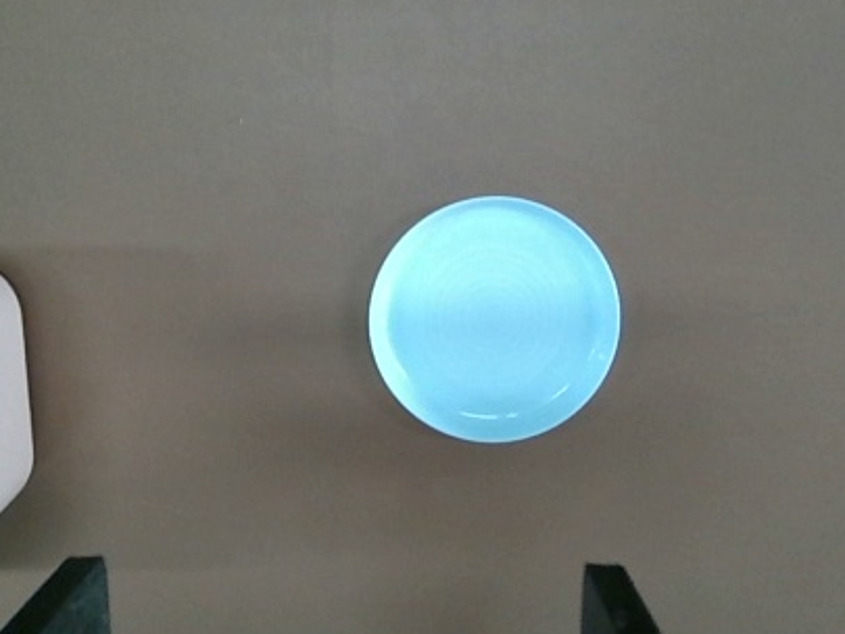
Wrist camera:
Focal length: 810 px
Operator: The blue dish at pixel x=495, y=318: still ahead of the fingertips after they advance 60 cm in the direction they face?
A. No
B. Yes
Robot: A.
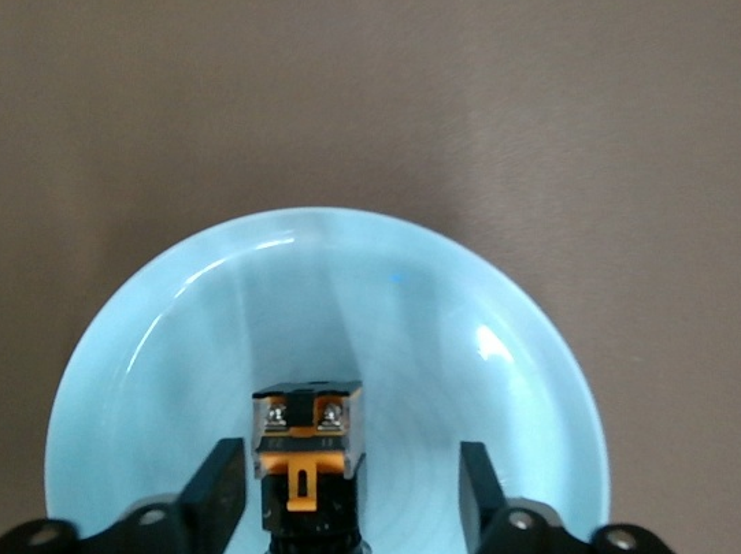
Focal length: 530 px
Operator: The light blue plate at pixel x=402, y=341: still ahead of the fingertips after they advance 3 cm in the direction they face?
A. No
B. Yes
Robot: A.
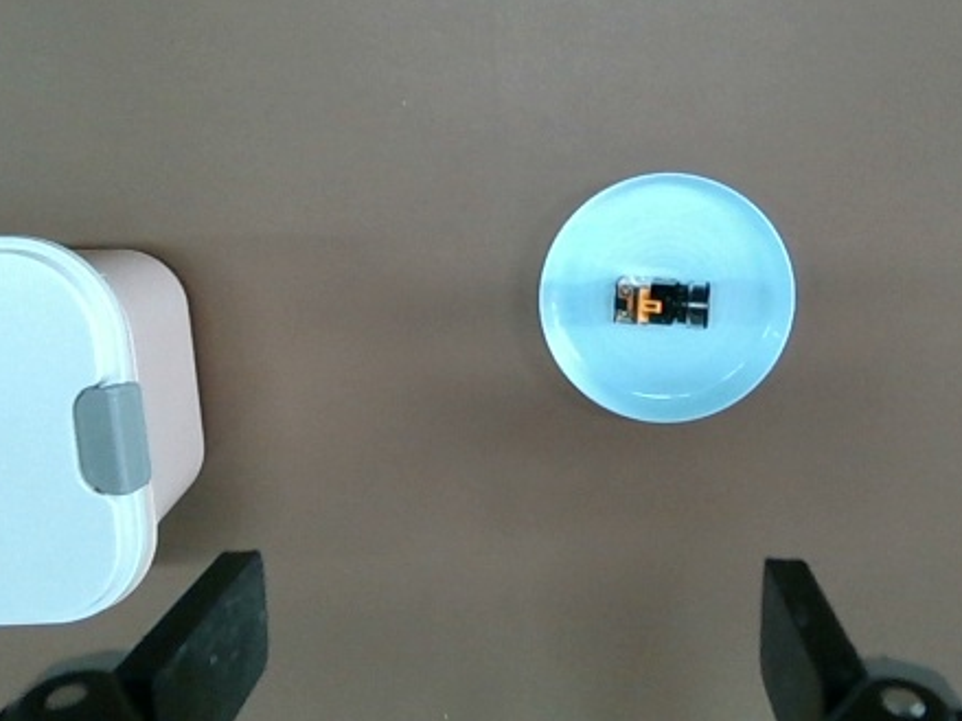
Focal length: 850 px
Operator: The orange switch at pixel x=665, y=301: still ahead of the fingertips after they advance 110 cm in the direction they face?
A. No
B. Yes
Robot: A.
